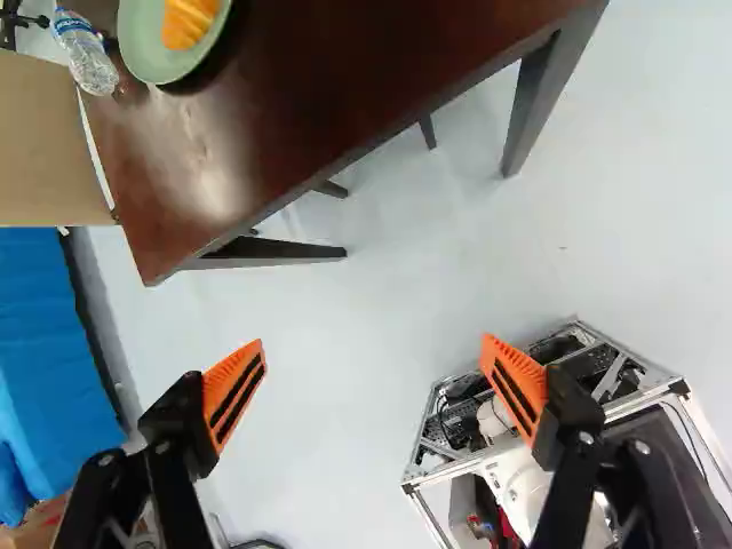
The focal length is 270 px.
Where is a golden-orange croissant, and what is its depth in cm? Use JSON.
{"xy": [189, 17], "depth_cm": 36.2}
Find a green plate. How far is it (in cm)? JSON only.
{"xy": [156, 63], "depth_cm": 41.8}
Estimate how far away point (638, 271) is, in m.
0.827
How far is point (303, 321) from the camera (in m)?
1.234
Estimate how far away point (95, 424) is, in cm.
155.9
